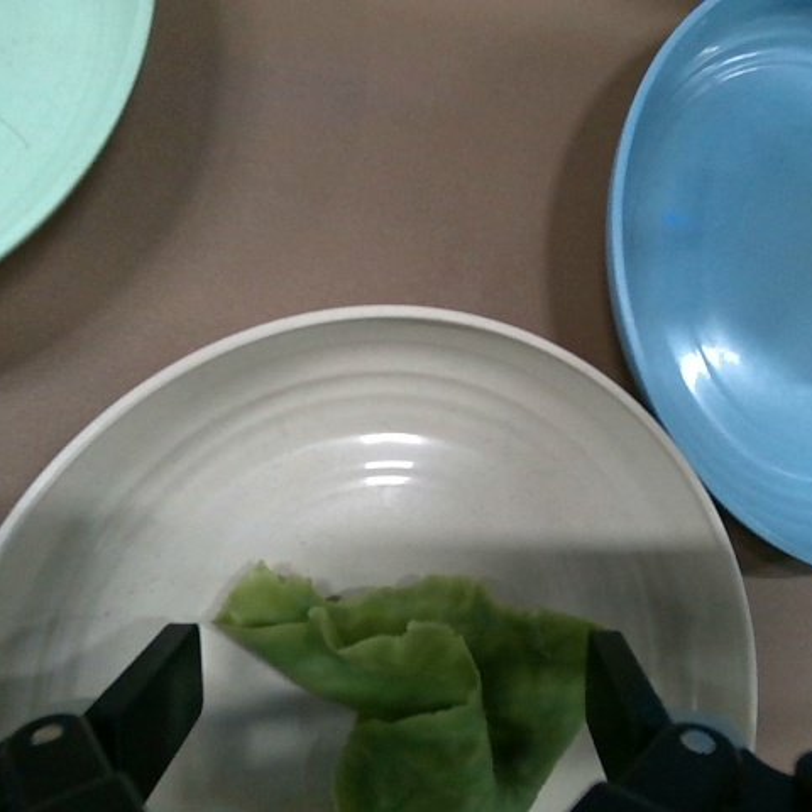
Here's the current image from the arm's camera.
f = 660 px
(1) Suppose a robot drags the blue plate at (x=790, y=296) a little to the left. Relative to the image, is that toward the centre or away from the centre?
Solution: Toward the centre
(2) To drag the mint-green plate at (x=9, y=88) toward the centre of the photo, which way should it be pulled, right or left?
Solution: Right
